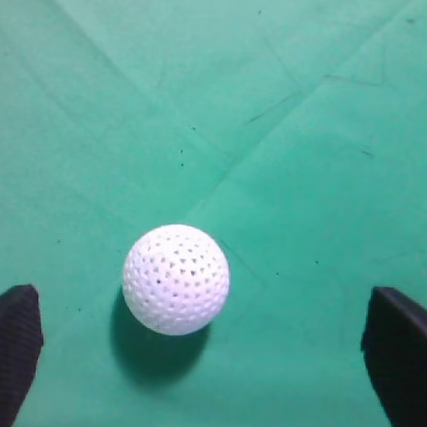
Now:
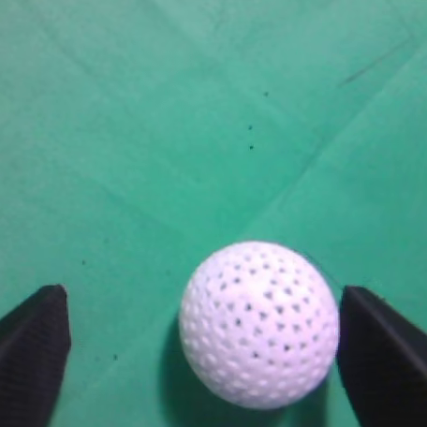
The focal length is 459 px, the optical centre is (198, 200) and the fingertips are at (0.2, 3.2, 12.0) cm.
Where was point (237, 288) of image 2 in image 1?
[157, 249]
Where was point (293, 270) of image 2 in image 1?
[196, 239]
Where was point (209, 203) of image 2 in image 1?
[151, 203]
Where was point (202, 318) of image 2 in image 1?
[134, 269]
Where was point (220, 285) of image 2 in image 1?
[147, 248]
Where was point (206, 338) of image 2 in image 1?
[136, 282]
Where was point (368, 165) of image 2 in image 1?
[267, 179]
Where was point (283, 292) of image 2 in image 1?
[187, 251]
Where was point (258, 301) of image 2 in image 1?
[170, 256]
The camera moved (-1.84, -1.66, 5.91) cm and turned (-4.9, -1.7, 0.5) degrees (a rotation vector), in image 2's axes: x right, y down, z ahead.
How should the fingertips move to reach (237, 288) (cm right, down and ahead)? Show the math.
Same point in image 1: (157, 249)
Lens distortion: small
With the camera's turn undone = (157, 249) rotated by (4.9, 1.7, -0.5) degrees = (171, 210)
Parallax in y = 210 − 288 = -78 px
Pixels from centre = 210 − 200 = 10 px
Depth = (focal length × move down − pixels from centre × move ahead) / parallax = (459 × (-1.66) − 10 × 5.91) / (-78) = (-761.94 − 59.1) / (-78) = -821.04 / (-78) = 10.5 cm
Right of the camera = (x − centre x) × depth / focal length = (237 − 198) × 10.5 / 459 = 0.9 cm
Down from the camera = (y − centre y) × depth / focal length = (288 − 200) × 10.5 / 459 = 2.0 cm
Offset = (right, down, depth) − fingertips = (0.9, 2.0, 10.5) − (0.2, 3.2, 12.0) = (0.7, -1.2, -1.5) cm
Would the fingertips close on that exact spot? maybe
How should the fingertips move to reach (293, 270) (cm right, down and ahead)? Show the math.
Same point in image 1: (196, 239)
Lens distortion: small
With the camera's turn undone = (196, 239) rotated by (4.9, 1.7, -0.5) degrees = (210, 200)
Parallax in x = 210 − 293 = -83 px
Pixels from centre = 210 − 198 = 12 px
Depth = (focal length × move right − pixels from centre × move ahead) / parallax = (459 × (-1.84) − 12 × 5.91) / (-83) = (-844.56 − 70.92) / (-83) = -915.48 / (-83) = 11.0 cm
Right of the camera = (x − centre x) × depth / focal length = (293 − 198) × 11.0 / 459 = 2.3 cm
Down from the camera = (y − centre y) × depth / focal length = (270 − 200) × 11.0 / 459 = 1.7 cm
Offset = (right, down, depth) − fingertips = (2.3, 1.7, 11.0) − (0.2, 3.2, 12.0) = (2.1, -1.5, -1.0) cm
Would the fingertips close on that exact spot? maybe
